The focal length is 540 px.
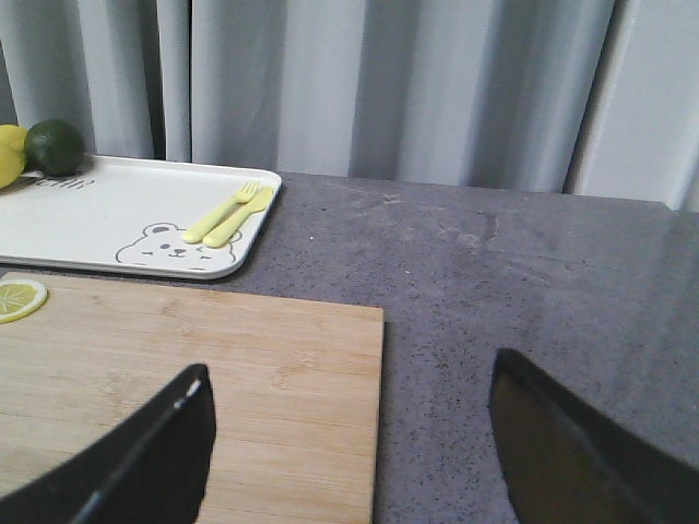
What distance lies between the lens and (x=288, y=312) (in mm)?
438

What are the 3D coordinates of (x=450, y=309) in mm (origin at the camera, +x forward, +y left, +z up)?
(484, -94, -54)

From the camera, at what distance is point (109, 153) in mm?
793

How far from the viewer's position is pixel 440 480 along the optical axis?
1.064 feet

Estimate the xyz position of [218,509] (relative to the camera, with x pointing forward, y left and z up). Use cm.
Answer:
(28.3, 6.6, -13.6)

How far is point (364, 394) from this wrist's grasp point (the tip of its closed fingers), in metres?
0.254

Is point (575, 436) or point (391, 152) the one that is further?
point (391, 152)

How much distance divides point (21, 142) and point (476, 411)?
1.993 feet

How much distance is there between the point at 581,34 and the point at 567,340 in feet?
1.337

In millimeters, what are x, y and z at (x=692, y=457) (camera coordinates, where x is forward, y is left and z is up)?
(350, -224, -135)

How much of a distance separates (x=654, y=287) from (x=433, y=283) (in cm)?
22.3

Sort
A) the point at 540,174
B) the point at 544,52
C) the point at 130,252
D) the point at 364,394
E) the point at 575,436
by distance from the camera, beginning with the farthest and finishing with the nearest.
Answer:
the point at 540,174 > the point at 544,52 > the point at 130,252 > the point at 364,394 > the point at 575,436

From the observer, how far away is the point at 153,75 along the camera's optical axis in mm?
744

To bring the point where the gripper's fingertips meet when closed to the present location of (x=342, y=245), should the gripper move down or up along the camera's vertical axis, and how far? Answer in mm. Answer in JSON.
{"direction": "up", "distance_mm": 37}

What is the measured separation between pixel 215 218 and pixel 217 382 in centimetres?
26.6

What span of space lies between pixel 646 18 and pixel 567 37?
0.280 ft

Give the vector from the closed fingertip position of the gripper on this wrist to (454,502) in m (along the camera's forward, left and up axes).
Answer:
(0.196, -0.060, -0.114)

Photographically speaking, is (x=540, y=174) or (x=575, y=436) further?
(x=540, y=174)

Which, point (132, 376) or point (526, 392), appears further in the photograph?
point (132, 376)

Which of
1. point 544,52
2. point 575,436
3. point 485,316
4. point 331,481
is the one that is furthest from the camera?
point 544,52

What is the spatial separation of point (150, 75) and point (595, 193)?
2.067 ft

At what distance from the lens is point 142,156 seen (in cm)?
77.9

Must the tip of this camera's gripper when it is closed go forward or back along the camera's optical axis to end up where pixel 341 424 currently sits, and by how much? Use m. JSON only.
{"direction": "forward", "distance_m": 0.222}

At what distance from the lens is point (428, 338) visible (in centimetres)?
44.5

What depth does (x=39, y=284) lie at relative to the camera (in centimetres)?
44.5

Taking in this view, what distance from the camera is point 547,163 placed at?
742 mm

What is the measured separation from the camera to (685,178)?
2.301ft
